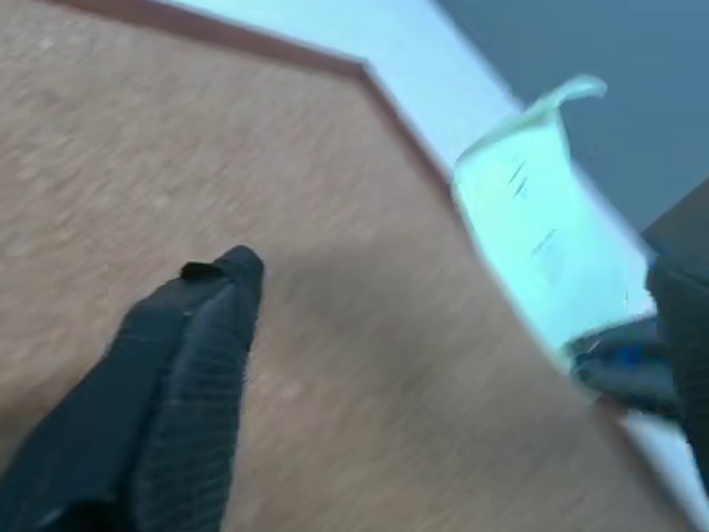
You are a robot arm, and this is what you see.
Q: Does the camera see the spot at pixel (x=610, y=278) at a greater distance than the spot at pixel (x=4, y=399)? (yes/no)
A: Yes.
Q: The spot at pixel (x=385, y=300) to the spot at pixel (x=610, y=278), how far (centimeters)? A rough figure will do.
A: 8cm.
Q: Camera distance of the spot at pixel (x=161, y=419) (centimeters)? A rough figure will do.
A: 7cm.
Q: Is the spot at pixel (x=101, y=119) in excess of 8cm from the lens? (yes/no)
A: Yes.
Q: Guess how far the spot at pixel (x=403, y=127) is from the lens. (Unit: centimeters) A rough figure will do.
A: 35cm.
